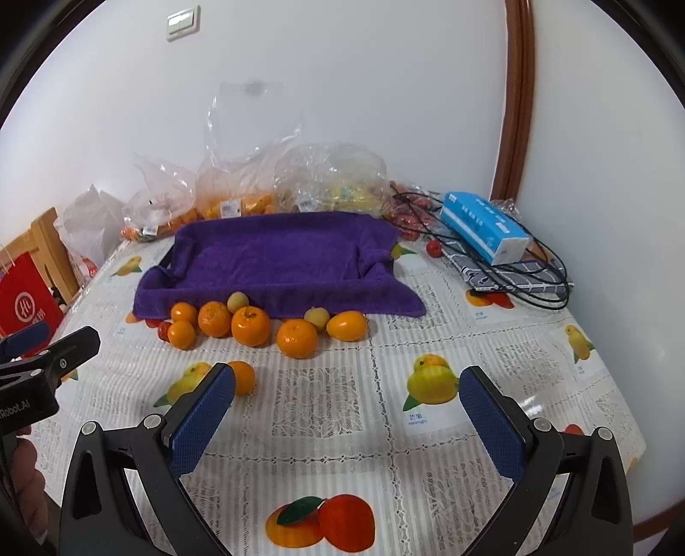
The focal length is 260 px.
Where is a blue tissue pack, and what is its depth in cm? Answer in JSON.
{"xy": [488, 230], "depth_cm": 36.3}
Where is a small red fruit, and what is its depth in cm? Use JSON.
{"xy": [433, 248], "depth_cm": 40.4}
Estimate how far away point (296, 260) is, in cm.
38.6
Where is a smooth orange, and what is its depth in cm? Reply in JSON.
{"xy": [296, 338], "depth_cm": 24.8}
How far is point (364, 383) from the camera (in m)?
0.243
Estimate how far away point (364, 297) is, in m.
0.304
